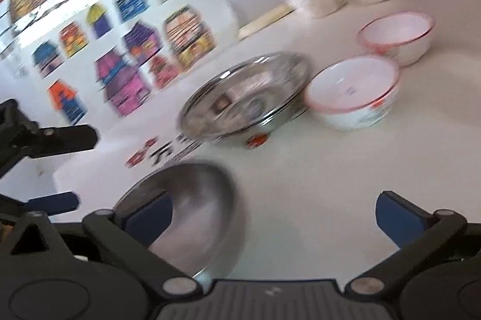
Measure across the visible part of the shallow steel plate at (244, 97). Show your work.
Physical size: about 15.8 cm
Edges: (194, 141), (309, 58)
Size in pixels = sqrt((309 - 194)^2 + (141 - 58)^2) = 142 px
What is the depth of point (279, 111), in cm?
30.7
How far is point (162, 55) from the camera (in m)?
0.533
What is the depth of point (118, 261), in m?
0.062
